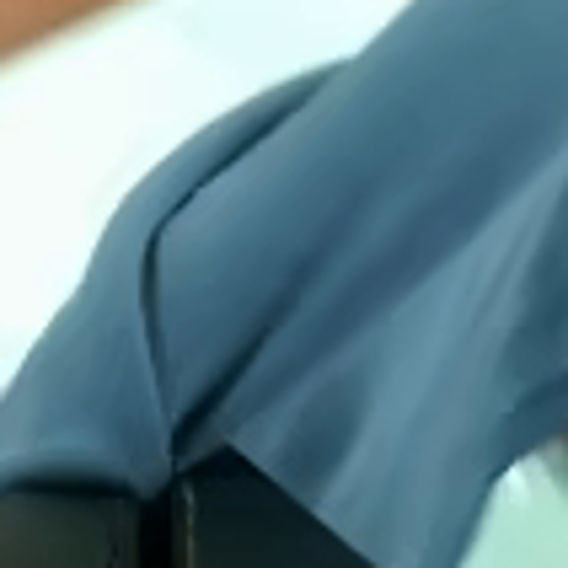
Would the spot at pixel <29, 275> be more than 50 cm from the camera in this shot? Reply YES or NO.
YES
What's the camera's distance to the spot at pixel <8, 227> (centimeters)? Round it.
approx. 91 cm
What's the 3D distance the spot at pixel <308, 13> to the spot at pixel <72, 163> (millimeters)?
approx. 304 mm
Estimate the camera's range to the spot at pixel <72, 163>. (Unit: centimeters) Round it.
approx. 97 cm
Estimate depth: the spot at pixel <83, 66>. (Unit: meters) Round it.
approx. 1.05 m
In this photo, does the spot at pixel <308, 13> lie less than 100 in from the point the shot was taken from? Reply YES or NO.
YES
